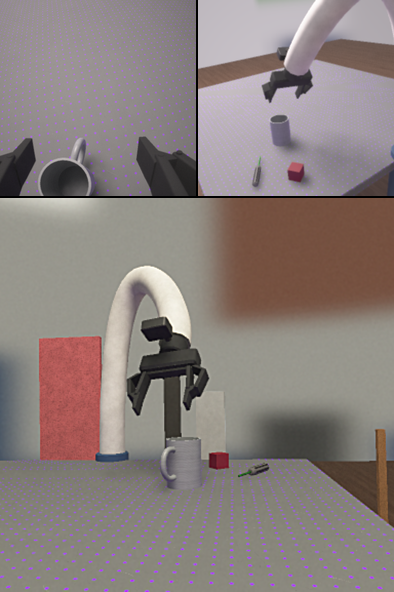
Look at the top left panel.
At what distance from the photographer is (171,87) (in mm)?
327

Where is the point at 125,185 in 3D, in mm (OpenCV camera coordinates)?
(48, 144, 243)

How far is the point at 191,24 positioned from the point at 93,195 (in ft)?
1.77

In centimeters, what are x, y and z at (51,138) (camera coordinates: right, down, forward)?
(-8.6, 7.5, 28.7)

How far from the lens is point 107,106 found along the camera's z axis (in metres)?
0.31

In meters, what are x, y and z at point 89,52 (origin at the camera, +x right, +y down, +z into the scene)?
(-0.020, -0.110, 0.384)

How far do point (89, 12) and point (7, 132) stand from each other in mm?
417

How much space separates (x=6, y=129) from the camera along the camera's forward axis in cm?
29.7

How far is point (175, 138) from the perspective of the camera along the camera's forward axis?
27.6 cm

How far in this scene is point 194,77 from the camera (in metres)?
0.34

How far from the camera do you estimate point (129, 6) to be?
483 mm

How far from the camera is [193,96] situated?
315 mm

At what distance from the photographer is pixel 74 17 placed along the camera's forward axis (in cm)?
46.0

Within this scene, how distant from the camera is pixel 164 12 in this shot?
1.521 ft
